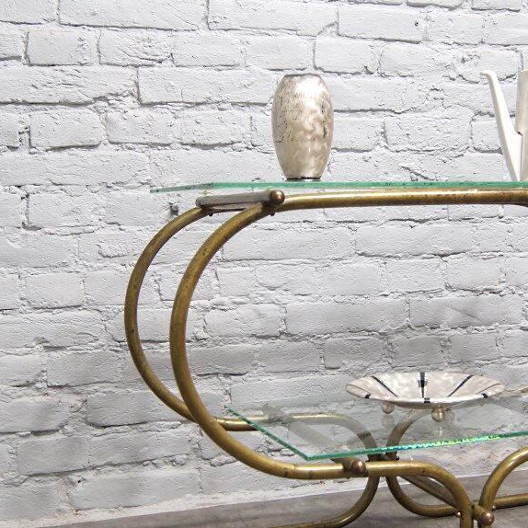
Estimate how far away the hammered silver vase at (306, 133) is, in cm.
150.0
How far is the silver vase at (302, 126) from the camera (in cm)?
150.0
